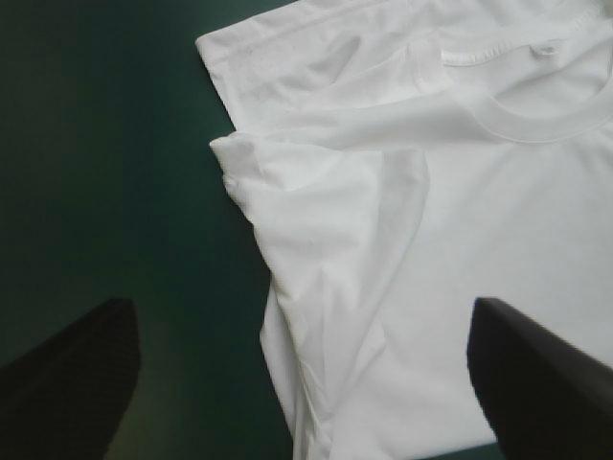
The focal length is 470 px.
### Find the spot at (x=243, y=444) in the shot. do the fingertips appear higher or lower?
higher

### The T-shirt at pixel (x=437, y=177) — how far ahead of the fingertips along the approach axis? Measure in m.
0.226

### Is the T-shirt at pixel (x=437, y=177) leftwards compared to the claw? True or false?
false

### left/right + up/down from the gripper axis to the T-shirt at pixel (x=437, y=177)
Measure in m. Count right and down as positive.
0.098, 0.030

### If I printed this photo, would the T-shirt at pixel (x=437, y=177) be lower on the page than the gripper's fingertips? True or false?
false

